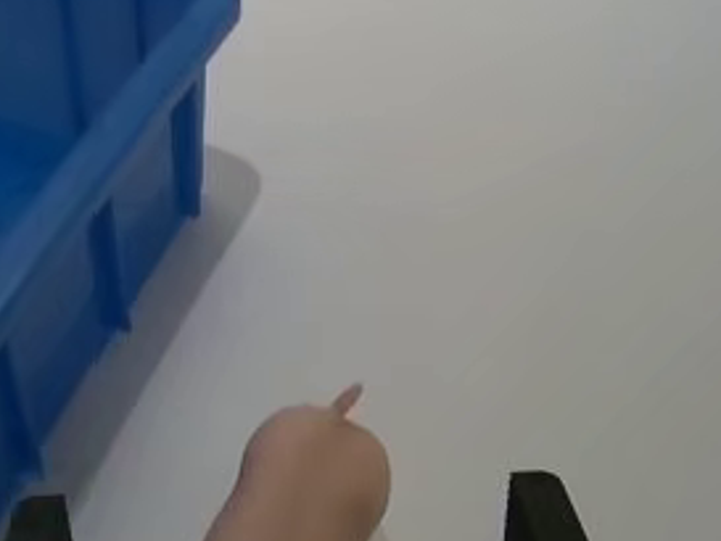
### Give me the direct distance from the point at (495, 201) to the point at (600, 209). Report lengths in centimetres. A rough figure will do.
It comes to 3 centimetres.

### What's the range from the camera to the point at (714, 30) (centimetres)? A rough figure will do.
Close to 40 centimetres.

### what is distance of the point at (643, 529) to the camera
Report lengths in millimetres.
Approximately 253 millimetres.

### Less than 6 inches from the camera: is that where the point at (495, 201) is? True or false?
False.

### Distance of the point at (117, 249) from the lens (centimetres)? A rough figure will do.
The point at (117, 249) sits about 24 centimetres away.

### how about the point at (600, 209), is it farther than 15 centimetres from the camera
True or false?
True.

